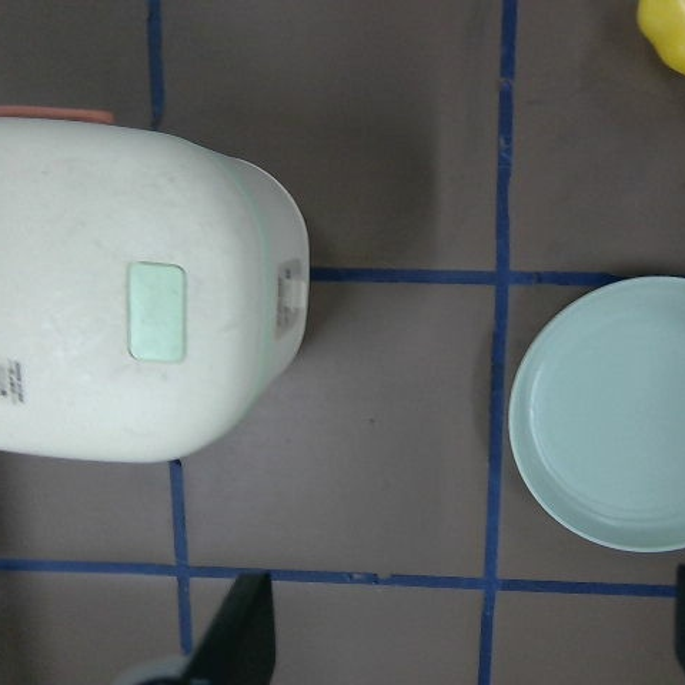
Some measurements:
Find the gripper-frame vertical offset from the pointing axis to the button.
Answer:
7.2 cm up
How far must you still advance to be level with the button?
Answer:
13.5 cm
Can you confirm the button lies to the right of the end effector?
Answer:
no
